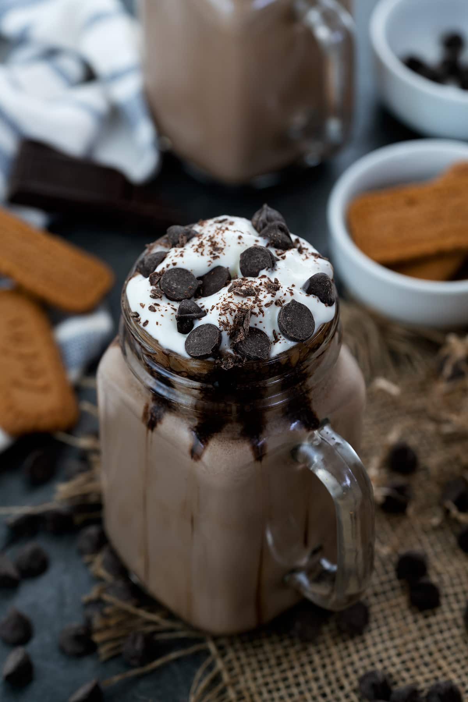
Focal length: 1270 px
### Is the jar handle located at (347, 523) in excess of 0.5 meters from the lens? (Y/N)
N

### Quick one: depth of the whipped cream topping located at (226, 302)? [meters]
0.378 meters

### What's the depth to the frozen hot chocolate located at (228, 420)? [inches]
15.2 inches

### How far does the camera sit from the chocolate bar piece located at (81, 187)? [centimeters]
58.5 centimeters

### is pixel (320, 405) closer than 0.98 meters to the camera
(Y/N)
Y

